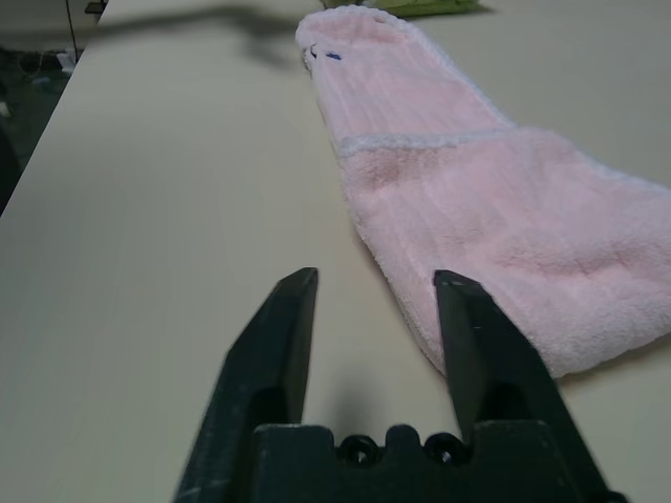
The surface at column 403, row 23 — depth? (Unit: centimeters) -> It's 36.9 centimeters away.
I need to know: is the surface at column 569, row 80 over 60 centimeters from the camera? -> No
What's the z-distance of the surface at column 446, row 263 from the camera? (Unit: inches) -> Maybe 6.8 inches.
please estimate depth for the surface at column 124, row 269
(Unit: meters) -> Estimated at 0.185 meters.
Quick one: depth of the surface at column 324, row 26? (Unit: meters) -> Somewhere near 0.361 meters.
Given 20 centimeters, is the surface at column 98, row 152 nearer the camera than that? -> No
